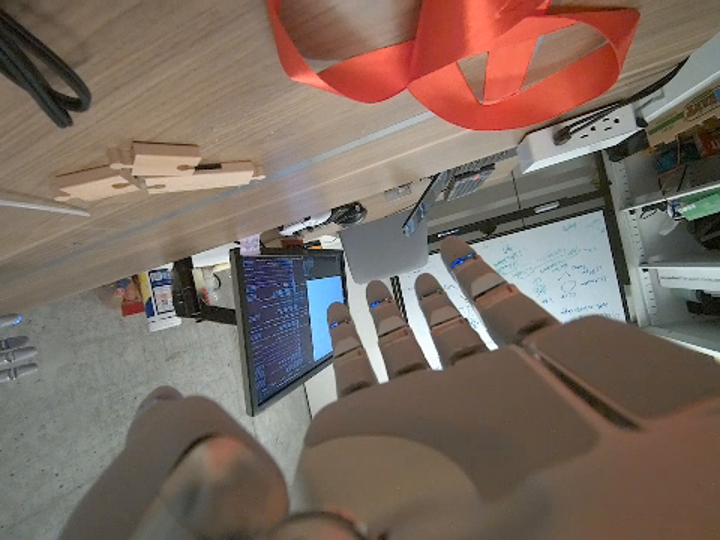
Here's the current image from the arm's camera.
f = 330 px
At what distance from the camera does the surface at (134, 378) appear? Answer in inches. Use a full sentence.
The distance between the lens and the surface at (134, 378) is 45.9in.

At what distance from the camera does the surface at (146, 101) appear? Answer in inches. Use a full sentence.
The distance between the lens and the surface at (146, 101) is 9.0in.

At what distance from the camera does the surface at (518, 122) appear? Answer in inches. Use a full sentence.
The distance between the lens and the surface at (518, 122) is 15.0in.

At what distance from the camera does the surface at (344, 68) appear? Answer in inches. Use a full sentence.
The distance between the lens and the surface at (344, 68) is 9.8in.

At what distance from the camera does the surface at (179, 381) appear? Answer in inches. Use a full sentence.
The distance between the lens and the surface at (179, 381) is 54.2in.

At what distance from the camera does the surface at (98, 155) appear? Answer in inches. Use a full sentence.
The distance between the lens and the surface at (98, 155) is 10.7in.

